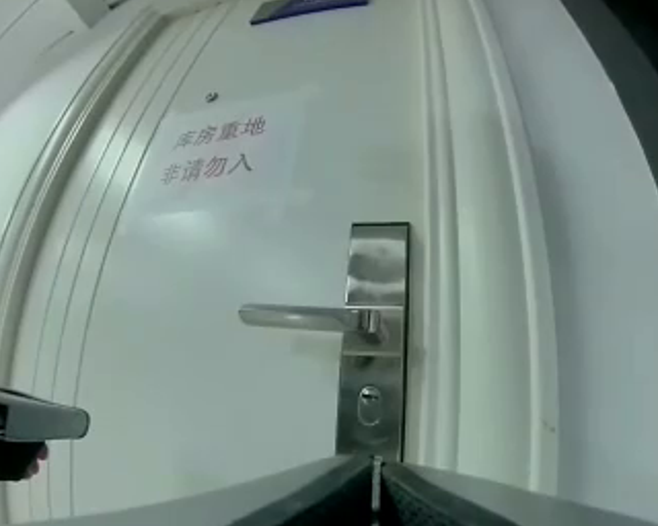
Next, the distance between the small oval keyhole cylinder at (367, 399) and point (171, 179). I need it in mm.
473
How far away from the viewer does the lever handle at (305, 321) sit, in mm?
277
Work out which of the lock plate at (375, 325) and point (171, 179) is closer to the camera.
lock plate at (375, 325)
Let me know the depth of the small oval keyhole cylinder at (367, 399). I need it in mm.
287
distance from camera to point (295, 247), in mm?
393
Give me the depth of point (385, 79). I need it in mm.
482
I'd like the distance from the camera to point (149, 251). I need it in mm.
466
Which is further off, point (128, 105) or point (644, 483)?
point (128, 105)
